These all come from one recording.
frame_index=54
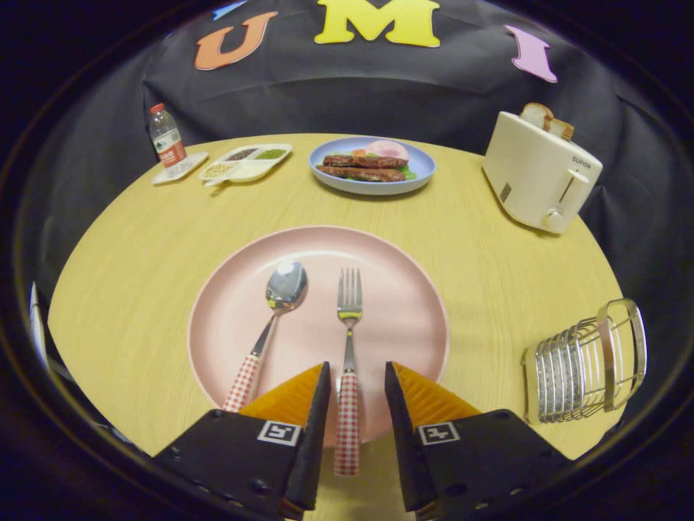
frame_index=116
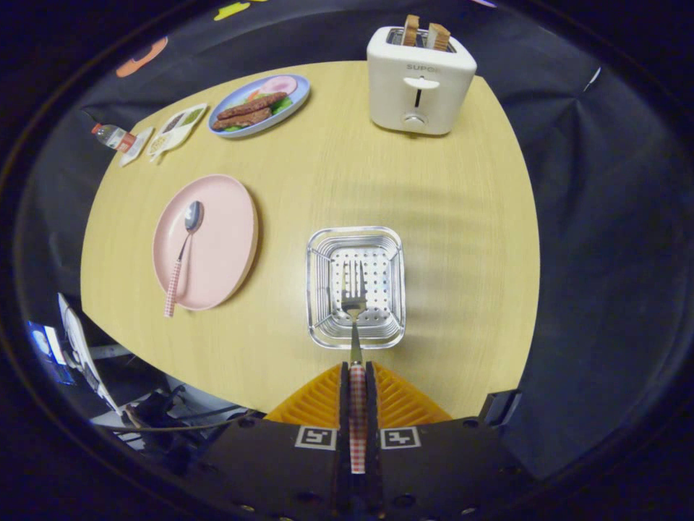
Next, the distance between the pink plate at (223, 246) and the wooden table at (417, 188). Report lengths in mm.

~274 millimetres

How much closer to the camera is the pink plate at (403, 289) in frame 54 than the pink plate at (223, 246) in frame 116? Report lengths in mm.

102 millimetres

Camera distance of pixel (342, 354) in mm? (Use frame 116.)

~260 millimetres

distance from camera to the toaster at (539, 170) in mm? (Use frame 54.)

~195 millimetres

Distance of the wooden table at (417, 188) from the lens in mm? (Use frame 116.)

~277 millimetres

